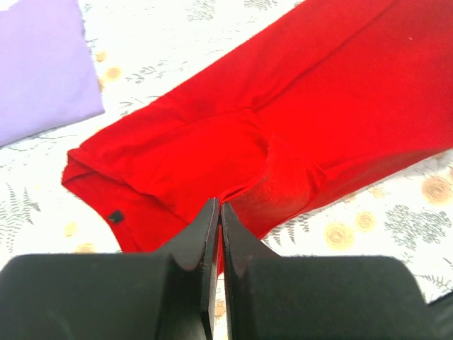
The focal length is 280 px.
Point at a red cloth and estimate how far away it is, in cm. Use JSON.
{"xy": [334, 99], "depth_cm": 39.3}
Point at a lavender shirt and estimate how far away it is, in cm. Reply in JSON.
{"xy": [49, 88], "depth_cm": 39.7}
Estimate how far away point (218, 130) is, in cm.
38.5
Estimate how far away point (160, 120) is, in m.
0.386
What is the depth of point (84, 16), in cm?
44.8
